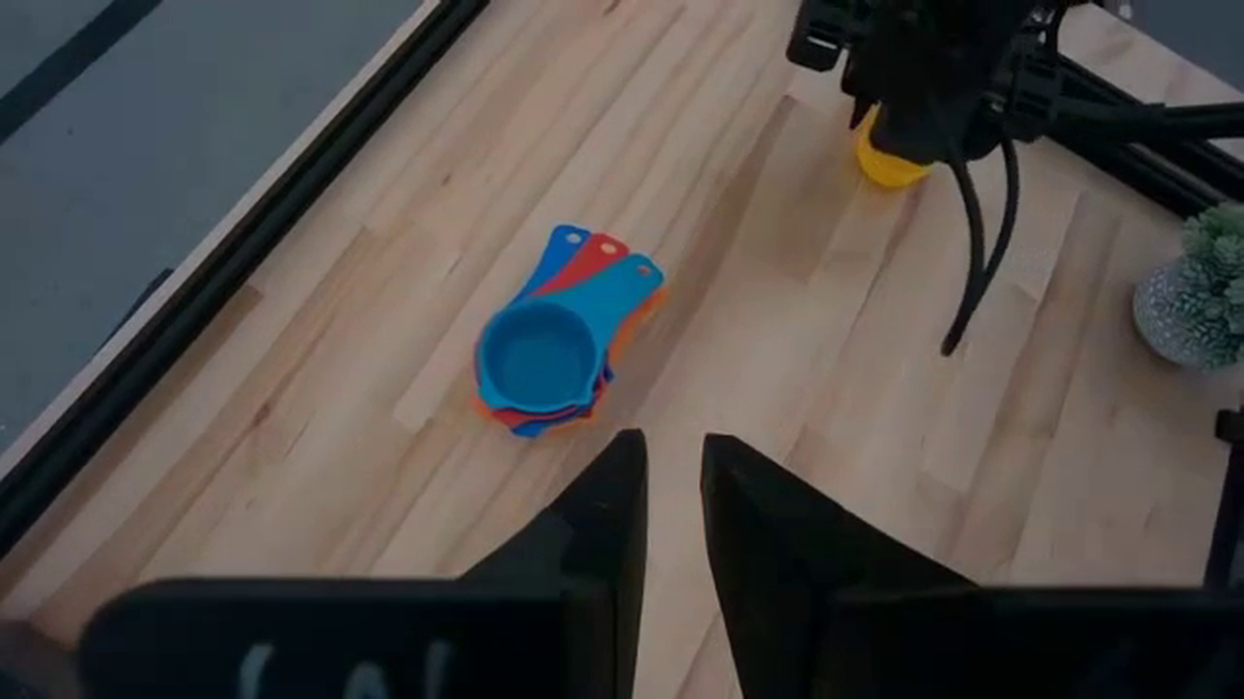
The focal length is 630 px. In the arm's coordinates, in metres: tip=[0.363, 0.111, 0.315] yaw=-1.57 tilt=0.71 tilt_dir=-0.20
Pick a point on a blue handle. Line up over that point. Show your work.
Blue handle: at (568, 235)
Going straight down, the gripper lands at: (561, 553)
Error right in the image ≈ -0.006 m
Error up in the image ≈ 0.201 m
Image right, in the arm's axes = (cos(yaw), sin(yaw)) = (cos(-1.57), sin(-1.57)) = (0.001, -1.000)
Image up, in the arm's axes = (-sin(yaw), cos(yaw)) = (1.000, 0.001)
Move = error right * image right + error up * image up = -0.006 * (0.001, -1.000) + 0.201 * (1.000, 0.001) = (0.201, 0.006) m
Target = tip + move = (0.363, 0.111) + (0.201, 0.006) = (0.564, 0.117) m
Length of the move = sqrt(0.201^2 + 0.006^2) = 0.201 m
Lined up before the move (within 0.02 m)? 0.201 >= 0.02, so no
